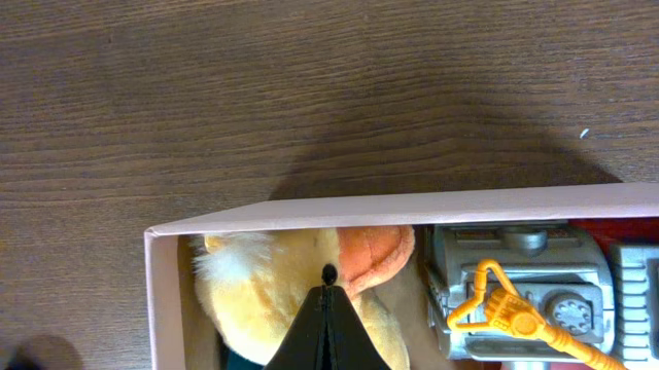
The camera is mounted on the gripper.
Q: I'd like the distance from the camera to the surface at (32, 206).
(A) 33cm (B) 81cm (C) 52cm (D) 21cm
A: (D)
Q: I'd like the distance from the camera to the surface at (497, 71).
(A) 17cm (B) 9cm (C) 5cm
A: (A)
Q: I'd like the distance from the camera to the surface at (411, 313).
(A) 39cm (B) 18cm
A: (B)
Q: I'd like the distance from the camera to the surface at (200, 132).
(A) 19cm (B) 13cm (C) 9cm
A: (A)
